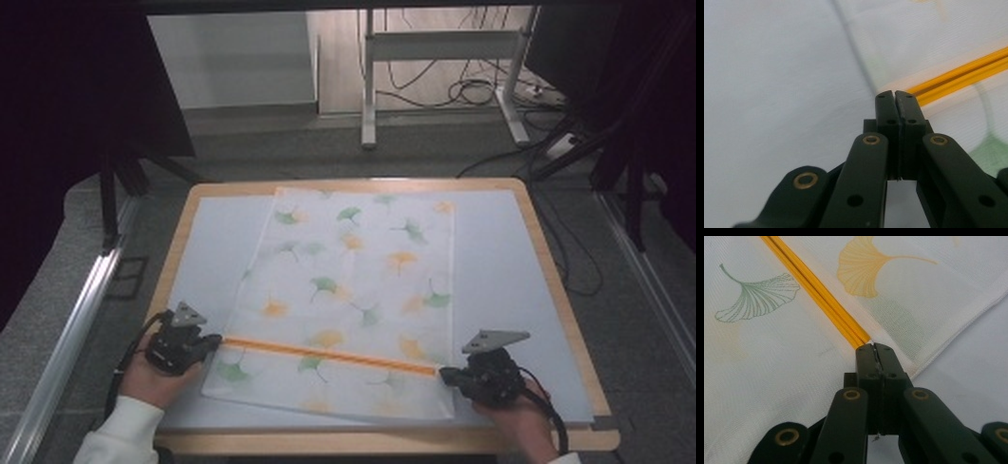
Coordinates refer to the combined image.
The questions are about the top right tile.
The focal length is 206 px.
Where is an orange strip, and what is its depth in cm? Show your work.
Position in the image: (993, 59)
Edge pixels: (993, 53), (1001, 72)
Size in the image = √((1001 − 993)² + (72 − 53)²) = 21 px
Actual size ≈ 1.5 cm
Distance = focal length × actual size ÷ size in the image = 206 × 1.5 ÷ 21 = 14.7 cm
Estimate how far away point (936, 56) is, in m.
0.146
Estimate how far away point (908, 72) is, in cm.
14.4
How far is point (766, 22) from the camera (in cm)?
14.5
